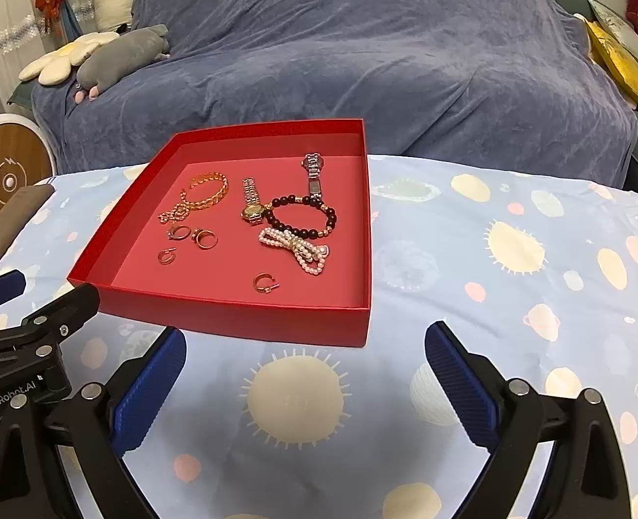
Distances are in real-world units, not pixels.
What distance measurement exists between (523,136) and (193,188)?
79.3 cm

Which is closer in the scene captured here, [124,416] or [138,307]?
[124,416]

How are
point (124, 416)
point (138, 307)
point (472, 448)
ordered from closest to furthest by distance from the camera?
point (124, 416) < point (472, 448) < point (138, 307)

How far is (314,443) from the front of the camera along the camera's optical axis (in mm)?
160

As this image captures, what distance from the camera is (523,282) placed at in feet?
0.717

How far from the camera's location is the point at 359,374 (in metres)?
0.188

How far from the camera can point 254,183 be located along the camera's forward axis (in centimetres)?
32.9

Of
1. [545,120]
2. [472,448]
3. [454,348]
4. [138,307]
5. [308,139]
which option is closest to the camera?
[454,348]

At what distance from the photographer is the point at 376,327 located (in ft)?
0.685

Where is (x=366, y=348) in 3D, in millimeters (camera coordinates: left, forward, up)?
(-33, 199, -61)

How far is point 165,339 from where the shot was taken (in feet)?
0.282

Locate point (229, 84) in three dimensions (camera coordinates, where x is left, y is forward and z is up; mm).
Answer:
(235, 688, 465)

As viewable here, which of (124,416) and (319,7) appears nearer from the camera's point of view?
(124,416)

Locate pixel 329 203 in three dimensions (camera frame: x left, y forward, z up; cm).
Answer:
(-1.0, 29.6, 5.5)

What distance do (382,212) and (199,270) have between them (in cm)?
17.6

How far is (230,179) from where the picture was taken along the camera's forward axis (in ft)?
1.108

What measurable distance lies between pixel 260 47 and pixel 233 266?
95.3 centimetres

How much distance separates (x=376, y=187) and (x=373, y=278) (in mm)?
116

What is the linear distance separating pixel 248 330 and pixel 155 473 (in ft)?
0.410

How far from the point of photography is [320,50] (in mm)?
716

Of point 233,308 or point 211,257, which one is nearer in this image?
point 233,308

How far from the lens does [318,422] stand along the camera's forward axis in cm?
16.9

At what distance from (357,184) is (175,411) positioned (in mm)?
268
